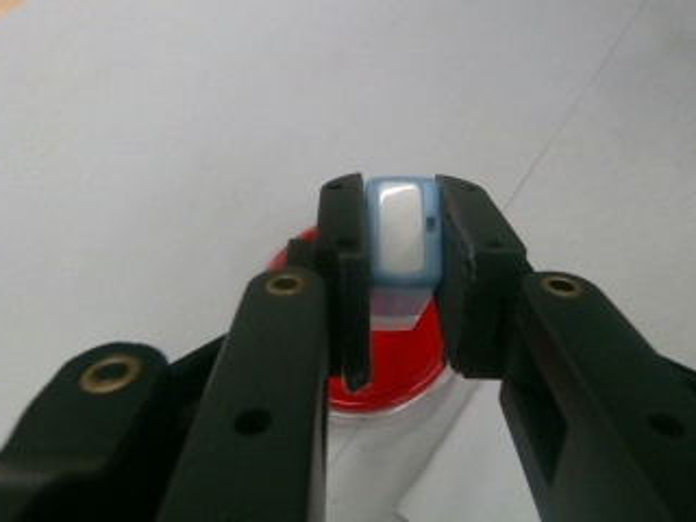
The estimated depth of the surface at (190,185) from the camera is 0.215m.
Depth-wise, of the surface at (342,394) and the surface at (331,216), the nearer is the surface at (331,216).
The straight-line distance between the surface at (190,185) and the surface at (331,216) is 0.136m.
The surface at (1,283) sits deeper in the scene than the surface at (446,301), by 0.098m.
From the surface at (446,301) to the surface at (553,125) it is 0.170m.
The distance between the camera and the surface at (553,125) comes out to 0.227m.
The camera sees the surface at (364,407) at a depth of 0.156m.
